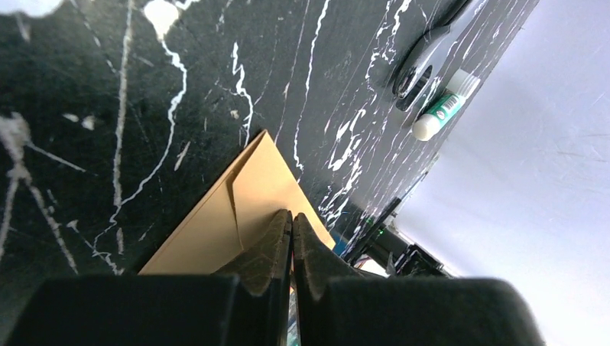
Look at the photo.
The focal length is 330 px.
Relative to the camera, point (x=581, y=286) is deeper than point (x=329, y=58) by sixty centimetres.
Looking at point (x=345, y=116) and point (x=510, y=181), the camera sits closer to point (x=345, y=116).
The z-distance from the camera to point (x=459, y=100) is thirty-one centimetres.
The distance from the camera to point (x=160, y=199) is eight centimetres.
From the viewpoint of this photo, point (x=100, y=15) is four centimetres away.
